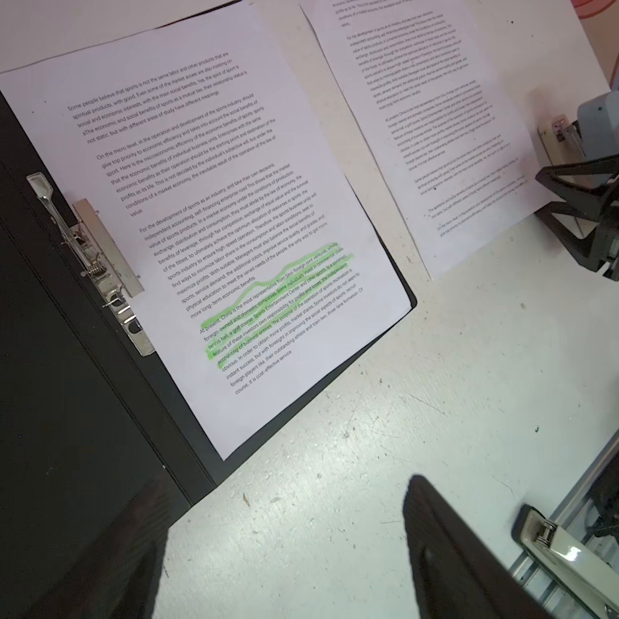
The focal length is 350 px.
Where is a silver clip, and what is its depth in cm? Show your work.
Location: (87, 239)
Edge pixels: (84, 268), (116, 247)
Size in pixels = √((116 − 84)² + (268 − 247)²) = 38 px
Physical size ≈ 2.7 cm
Depth = focal length × physical size / size in pixels = 350 × 2.7 / 38 = 24.9 cm
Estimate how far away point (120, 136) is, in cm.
26.3
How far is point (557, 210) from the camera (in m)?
0.389
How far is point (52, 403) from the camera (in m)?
0.231
